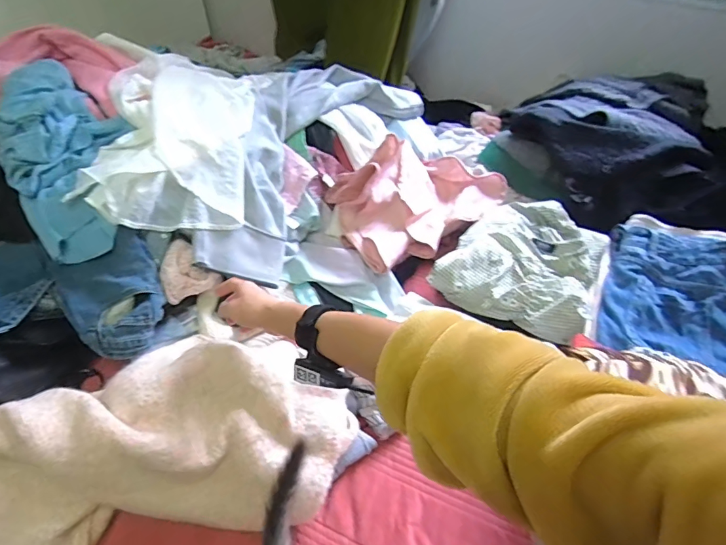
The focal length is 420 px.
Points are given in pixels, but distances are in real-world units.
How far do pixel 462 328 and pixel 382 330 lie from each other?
10.7 centimetres

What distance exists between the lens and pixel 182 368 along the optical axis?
578 mm

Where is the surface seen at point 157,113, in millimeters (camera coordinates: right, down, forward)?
(-327, -249, 666)

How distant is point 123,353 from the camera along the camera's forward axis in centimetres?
61.9

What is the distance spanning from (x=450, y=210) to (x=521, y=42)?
64.3cm

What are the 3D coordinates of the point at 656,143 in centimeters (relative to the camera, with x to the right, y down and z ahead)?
(56.7, -24.4, 91.4)

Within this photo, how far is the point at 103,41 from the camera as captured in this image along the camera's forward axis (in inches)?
31.52

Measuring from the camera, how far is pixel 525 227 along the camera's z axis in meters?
0.867

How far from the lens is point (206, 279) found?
68.8 cm

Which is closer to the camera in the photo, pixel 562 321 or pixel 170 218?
pixel 170 218

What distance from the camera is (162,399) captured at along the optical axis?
537 mm

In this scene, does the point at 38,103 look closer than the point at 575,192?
Yes

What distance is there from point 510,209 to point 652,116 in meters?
0.371

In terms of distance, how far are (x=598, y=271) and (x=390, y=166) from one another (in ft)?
1.430

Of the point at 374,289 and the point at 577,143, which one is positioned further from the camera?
the point at 577,143

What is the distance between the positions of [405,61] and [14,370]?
3.661 feet

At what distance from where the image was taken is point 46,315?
0.630m

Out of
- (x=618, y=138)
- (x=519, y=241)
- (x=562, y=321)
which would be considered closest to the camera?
(x=562, y=321)

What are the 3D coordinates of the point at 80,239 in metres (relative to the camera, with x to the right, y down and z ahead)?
(-0.444, -0.051, 0.634)

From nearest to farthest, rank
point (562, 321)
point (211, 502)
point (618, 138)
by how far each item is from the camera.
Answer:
point (211, 502), point (562, 321), point (618, 138)

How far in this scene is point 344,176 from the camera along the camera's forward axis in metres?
0.868

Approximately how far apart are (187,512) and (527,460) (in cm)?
47.6

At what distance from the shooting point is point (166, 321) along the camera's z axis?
0.685 metres
